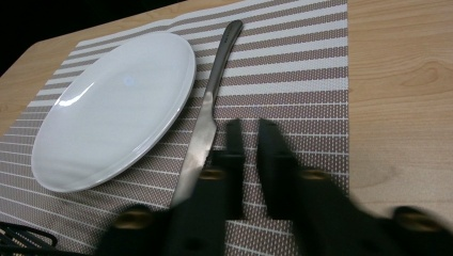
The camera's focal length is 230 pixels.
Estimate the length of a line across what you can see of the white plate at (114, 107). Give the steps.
True span ≈ 19.3 cm
Edges: (41, 185), (185, 41)
Span in the image = √((185 - 41)² + (185 - 41)²) = 204 px
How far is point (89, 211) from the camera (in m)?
0.192
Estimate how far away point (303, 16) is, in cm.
22.3
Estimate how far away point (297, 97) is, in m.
0.175
